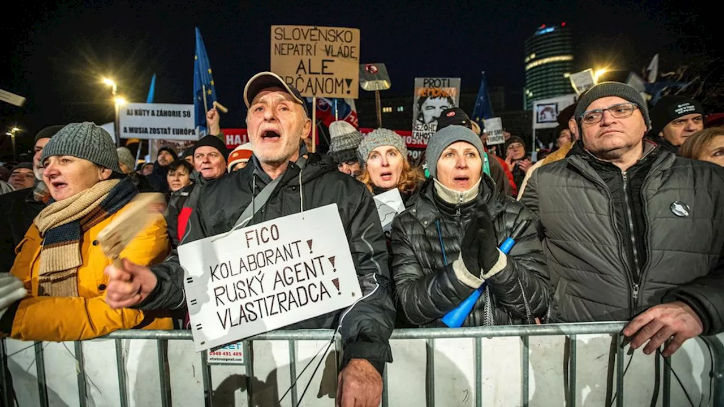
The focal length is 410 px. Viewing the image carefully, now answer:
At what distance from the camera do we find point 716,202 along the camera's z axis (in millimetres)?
2303

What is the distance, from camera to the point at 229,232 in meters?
2.04

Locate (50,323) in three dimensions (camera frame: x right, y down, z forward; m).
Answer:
(-1.56, 0.60, 2.05)

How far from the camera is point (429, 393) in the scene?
201 centimetres

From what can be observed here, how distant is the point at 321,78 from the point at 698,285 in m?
5.07

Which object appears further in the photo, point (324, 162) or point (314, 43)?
point (314, 43)

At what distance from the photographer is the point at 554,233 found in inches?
104

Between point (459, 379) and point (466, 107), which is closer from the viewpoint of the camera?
point (459, 379)

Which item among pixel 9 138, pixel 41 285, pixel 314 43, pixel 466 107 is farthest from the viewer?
pixel 466 107

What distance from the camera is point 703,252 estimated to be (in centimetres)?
226

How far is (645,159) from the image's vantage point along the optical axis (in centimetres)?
247

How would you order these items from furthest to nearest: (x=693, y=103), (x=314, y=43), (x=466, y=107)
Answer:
(x=466, y=107) > (x=314, y=43) > (x=693, y=103)

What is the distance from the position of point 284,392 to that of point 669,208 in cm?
233

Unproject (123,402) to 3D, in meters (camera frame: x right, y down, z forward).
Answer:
(-1.22, 1.02, 2.10)

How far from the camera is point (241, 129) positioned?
11.2 m

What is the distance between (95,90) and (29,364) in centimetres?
3677

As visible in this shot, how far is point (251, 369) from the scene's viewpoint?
2.04 metres

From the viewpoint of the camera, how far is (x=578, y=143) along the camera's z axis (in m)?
2.78

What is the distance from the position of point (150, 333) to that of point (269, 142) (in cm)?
117

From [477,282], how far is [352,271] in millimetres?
599

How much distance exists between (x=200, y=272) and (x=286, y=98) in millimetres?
1122

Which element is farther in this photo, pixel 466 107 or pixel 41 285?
pixel 466 107

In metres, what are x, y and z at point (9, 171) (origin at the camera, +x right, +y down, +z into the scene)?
(-5.61, -0.51, 6.51)
